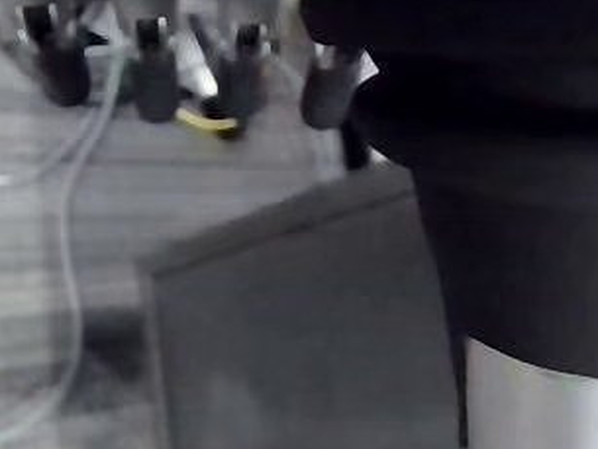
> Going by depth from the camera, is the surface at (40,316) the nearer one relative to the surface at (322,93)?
no
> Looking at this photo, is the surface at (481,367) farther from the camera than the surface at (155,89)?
no
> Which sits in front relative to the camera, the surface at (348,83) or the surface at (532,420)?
the surface at (532,420)
